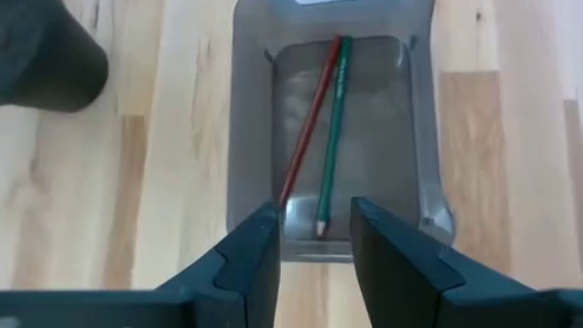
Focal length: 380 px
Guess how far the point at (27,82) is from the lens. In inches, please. roughly 11.4 in
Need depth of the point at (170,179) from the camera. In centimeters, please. roughly 35.1 cm
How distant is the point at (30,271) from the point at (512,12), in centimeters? roughly 49.6 cm
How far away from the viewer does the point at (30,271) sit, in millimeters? roughly 361 mm
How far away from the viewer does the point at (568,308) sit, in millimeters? roughly 37 mm
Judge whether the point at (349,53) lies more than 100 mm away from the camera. yes
